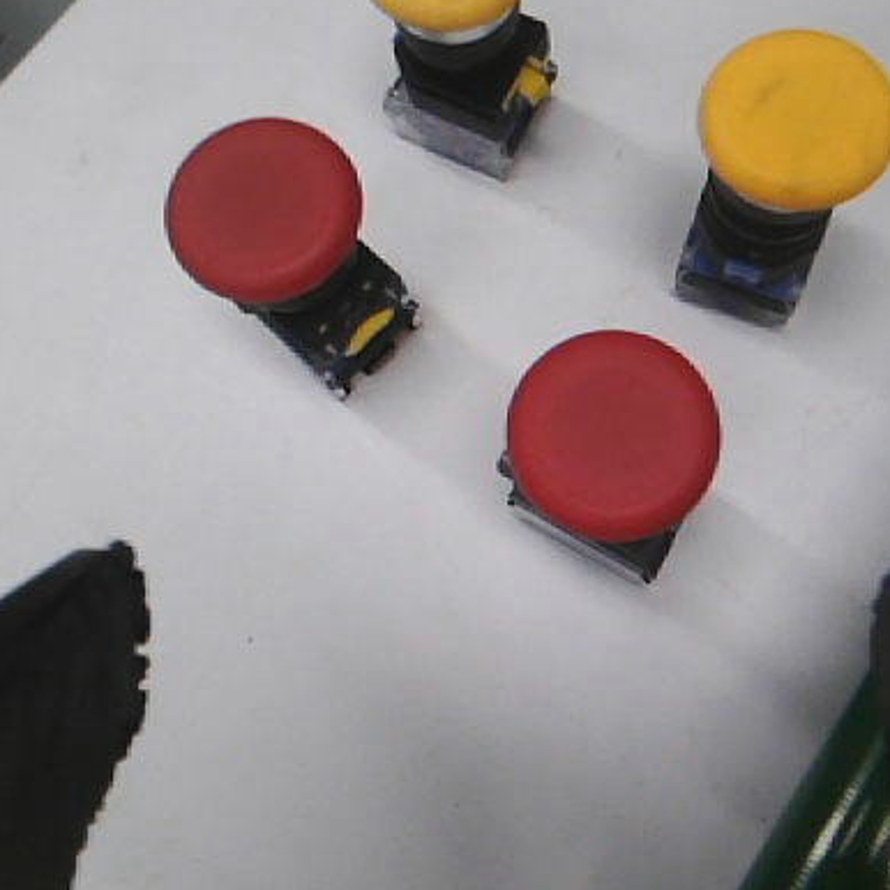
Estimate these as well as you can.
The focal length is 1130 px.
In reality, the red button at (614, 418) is 3.7 centimetres wide.
